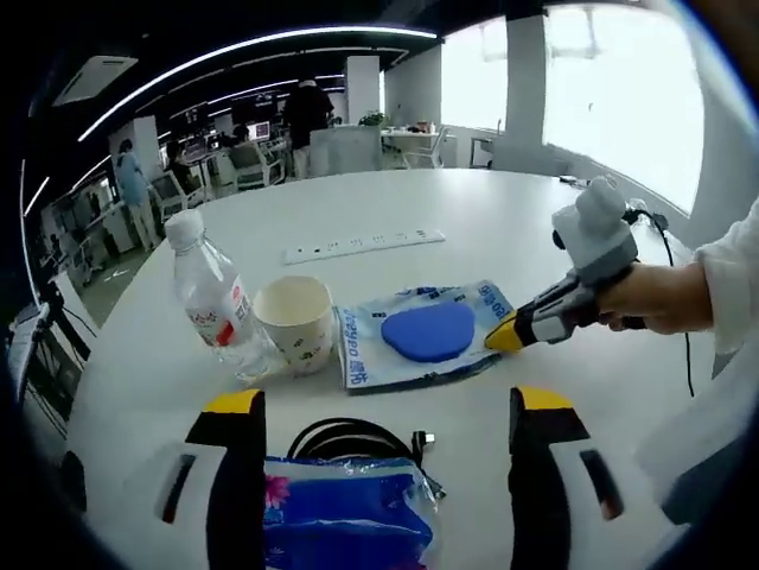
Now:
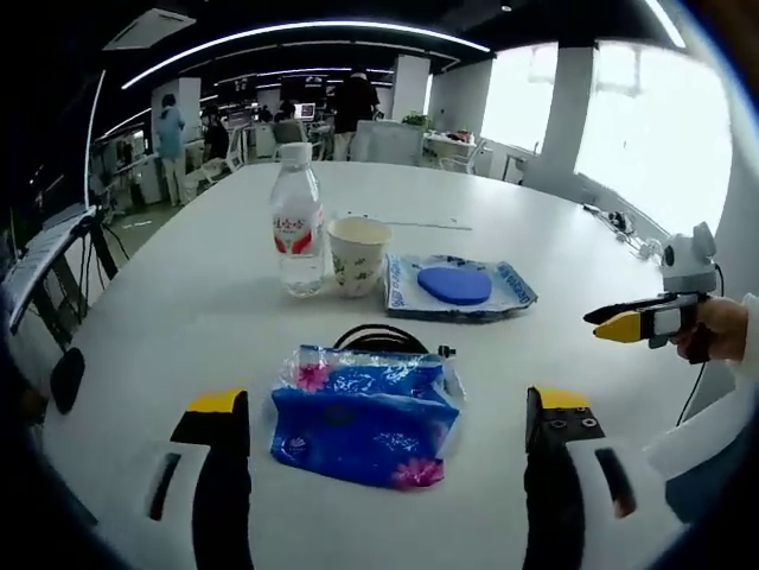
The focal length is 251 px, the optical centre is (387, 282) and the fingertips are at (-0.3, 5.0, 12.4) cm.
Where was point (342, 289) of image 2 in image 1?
[291, 367]
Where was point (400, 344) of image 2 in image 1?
[363, 442]
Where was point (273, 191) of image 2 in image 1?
[177, 277]
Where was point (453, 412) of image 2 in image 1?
[427, 536]
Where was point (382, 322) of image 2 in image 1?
[340, 411]
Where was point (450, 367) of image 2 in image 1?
[420, 474]
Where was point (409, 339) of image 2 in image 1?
[375, 430]
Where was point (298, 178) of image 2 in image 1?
[196, 257]
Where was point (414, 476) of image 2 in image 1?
out of view
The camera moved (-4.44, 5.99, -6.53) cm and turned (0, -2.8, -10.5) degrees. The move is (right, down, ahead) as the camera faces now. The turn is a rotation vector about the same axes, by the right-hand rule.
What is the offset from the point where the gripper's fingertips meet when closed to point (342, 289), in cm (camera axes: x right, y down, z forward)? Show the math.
In image 1: (291, 367)
Lens distortion: too large to triangulate
Depth by eye ≈ 30.3 cm
Right of the camera = (x - centre x) · depth / focal length = (342 - 387) · 30.3 / 251 = -5.4 cm
Down from the camera = (y - centre y) · depth / focal length = (289 - 282) · 30.3 / 251 = 0.8 cm
Offset = (right, down, depth) - fingertips = (-5.4, 0.8, 30.3) - (-0.3, 5.0, 12.4) = (-5.1, -4.2, 17.9) cm
Would the fingertips close on that exact spot? no
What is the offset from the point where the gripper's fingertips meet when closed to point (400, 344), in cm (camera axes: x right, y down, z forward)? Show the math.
In image 1: (363, 442)
Lens distortion: too large to triangulate
Depth by eye ≈ 24.6 cm
Right of the camera ≈ 1.3 cm
Down from the camera ≈ 6.3 cm
Offset = (right, down, depth) - fingertips = (1.3, 6.3, 24.6) - (-0.3, 5.0, 12.4) = (1.6, 1.3, 12.2) cm
Would the fingertips close on that exact spot? no
